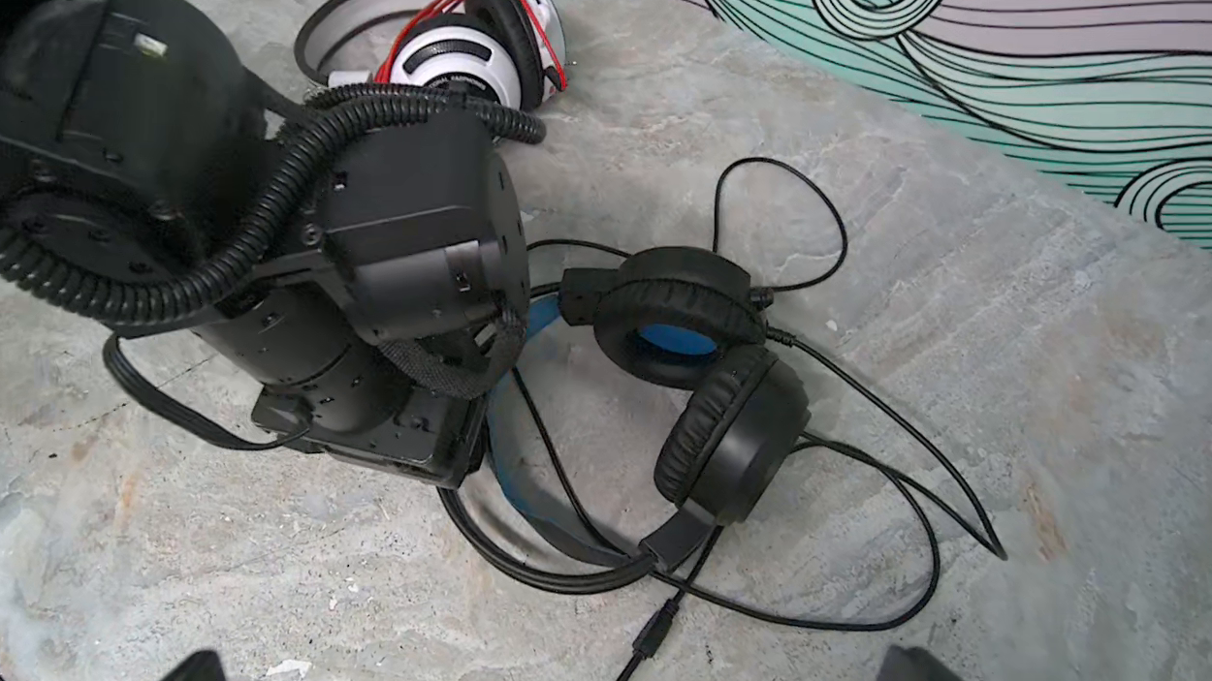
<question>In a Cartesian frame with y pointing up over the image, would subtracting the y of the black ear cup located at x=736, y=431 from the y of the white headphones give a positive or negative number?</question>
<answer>positive</answer>
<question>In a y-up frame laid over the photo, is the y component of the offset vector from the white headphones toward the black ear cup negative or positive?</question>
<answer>negative</answer>
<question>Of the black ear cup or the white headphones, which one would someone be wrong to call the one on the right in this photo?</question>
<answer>the white headphones</answer>
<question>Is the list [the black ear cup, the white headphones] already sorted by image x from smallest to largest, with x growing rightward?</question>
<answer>no</answer>
